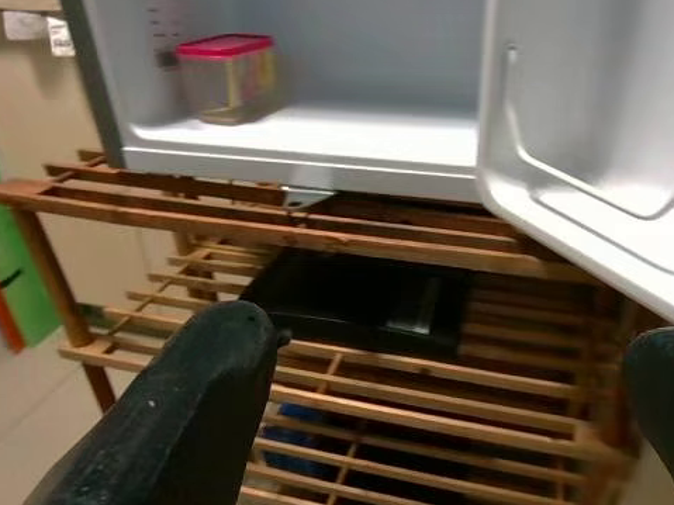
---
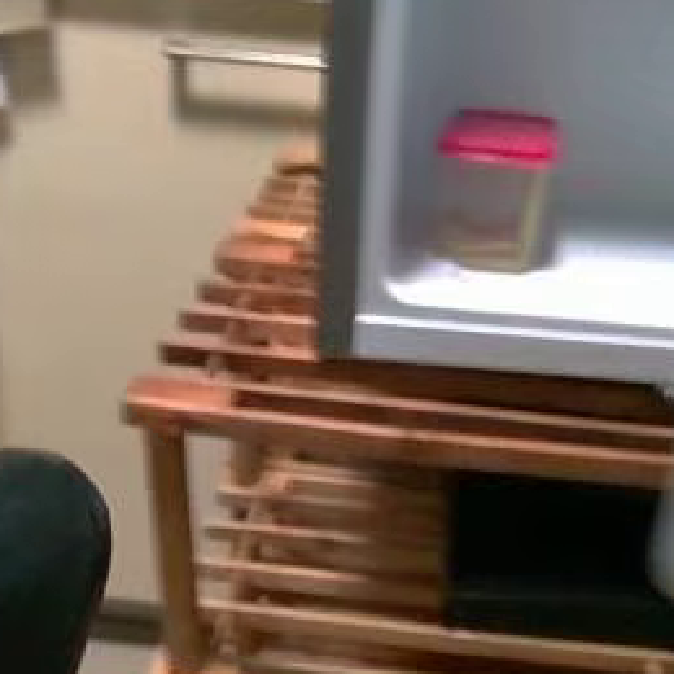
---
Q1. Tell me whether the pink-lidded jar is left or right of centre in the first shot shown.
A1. left

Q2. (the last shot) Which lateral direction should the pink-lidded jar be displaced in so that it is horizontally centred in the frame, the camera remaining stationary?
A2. left

